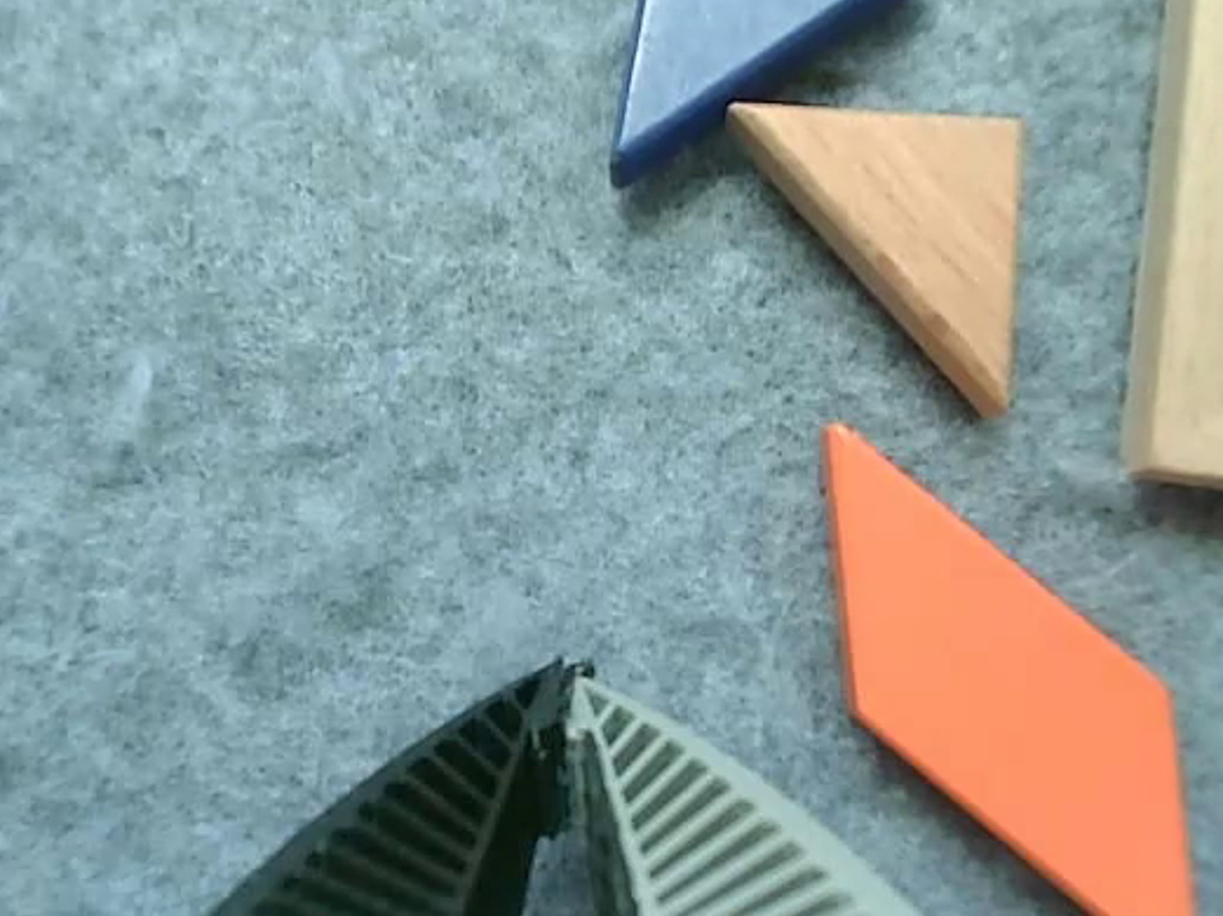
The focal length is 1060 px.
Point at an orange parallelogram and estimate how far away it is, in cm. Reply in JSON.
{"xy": [1005, 710], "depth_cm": 12.0}
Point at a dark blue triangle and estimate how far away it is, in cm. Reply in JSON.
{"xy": [742, 48], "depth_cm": 12.5}
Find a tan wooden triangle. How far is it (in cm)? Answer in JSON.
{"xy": [911, 221], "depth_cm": 12.3}
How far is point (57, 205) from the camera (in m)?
0.138
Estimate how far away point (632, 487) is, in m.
0.133
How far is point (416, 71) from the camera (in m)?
0.137
